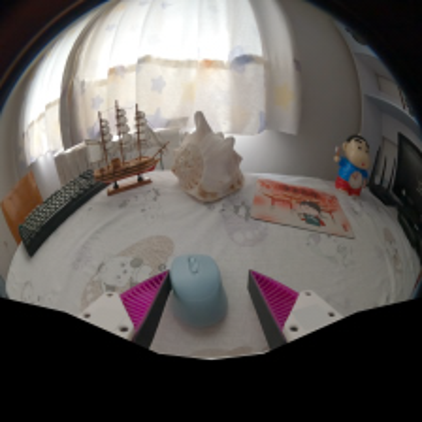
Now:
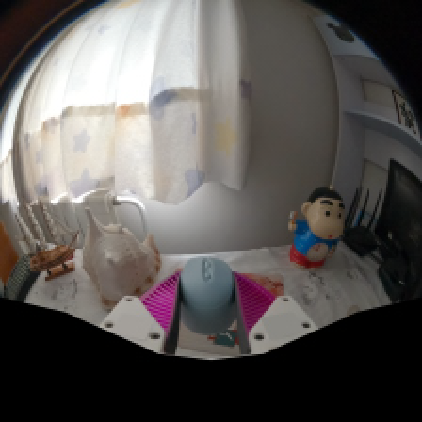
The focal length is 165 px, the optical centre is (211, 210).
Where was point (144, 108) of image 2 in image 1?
[223, 65]
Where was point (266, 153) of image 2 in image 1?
[311, 112]
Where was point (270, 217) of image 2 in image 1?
[314, 165]
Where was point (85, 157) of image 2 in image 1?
[160, 98]
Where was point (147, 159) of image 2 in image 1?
[226, 101]
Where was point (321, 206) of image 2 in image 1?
[355, 143]
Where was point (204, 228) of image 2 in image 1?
[262, 168]
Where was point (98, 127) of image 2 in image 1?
[174, 76]
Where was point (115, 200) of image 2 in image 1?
hidden
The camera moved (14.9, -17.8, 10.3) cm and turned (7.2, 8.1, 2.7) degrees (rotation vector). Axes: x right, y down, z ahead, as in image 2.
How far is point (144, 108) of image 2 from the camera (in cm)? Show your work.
Same point in image 1: (223, 65)
Lens distortion: too large to triangulate
Depth: about 36.8 cm
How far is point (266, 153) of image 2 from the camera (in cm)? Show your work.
Same point in image 1: (311, 112)
Lens distortion: too large to triangulate
Depth: about 52.4 cm
